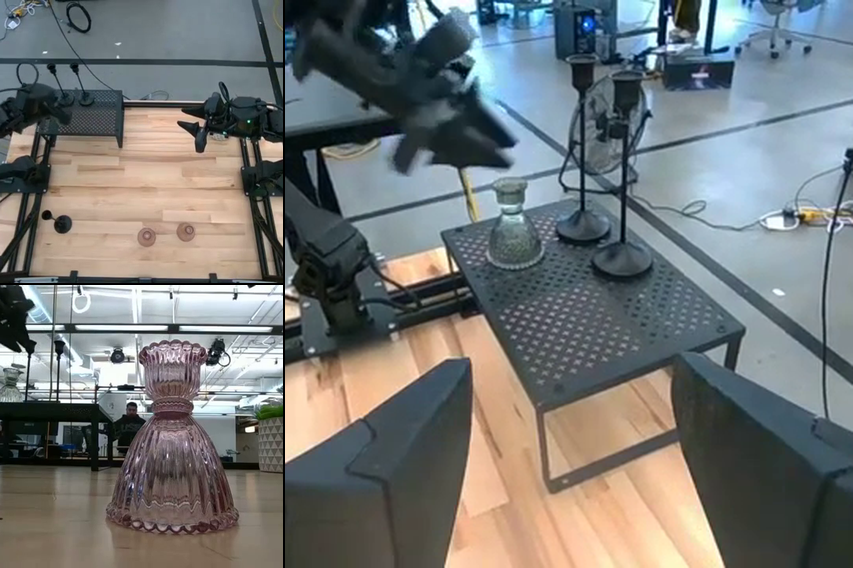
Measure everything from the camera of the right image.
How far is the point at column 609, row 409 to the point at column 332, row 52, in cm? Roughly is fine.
Roughly 45 centimeters in a straight line.

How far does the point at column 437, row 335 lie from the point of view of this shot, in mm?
Roughly 700 millimeters.

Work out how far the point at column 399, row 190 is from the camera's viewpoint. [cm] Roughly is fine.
296 centimeters.

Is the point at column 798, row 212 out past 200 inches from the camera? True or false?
false

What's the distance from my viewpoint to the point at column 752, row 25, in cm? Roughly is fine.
Approximately 540 centimeters.

